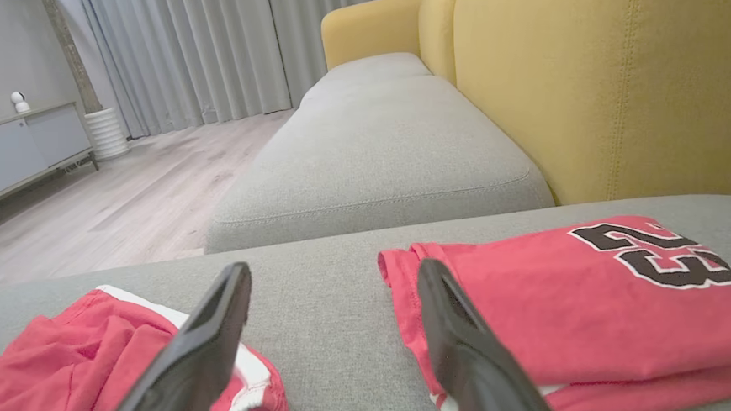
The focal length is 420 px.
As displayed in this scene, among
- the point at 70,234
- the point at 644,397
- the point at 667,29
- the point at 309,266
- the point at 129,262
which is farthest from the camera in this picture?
the point at 70,234

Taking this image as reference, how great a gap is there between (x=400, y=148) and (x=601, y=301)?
1.791 feet

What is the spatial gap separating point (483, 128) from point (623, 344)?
0.657 metres

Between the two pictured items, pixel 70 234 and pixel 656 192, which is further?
pixel 70 234

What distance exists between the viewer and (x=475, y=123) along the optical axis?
2.801 feet

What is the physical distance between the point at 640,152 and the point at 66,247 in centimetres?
191.7

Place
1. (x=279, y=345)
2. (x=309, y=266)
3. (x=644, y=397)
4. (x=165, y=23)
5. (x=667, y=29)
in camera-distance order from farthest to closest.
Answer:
(x=165, y=23)
(x=667, y=29)
(x=309, y=266)
(x=279, y=345)
(x=644, y=397)

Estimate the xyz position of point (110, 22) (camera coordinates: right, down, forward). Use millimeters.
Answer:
(-2240, -1619, 3546)

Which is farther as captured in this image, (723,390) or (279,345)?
(279,345)

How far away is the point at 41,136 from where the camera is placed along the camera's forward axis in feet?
8.009

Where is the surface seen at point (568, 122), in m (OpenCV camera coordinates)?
(0.283, -0.116, 0.617)

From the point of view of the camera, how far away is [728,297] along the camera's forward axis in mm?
238

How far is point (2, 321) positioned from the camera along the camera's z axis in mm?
381

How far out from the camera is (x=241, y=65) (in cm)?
375.2

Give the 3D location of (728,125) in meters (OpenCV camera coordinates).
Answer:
(0.403, -0.088, 0.490)

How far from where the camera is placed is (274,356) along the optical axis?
0.876 ft

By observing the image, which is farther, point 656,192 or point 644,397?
point 656,192

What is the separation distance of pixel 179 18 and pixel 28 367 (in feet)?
13.285

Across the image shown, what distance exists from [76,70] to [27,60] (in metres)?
0.324

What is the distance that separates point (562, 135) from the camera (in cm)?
63.3

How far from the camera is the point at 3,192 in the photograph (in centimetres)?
210.4

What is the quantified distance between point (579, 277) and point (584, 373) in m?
0.065

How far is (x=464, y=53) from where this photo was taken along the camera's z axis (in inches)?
53.52
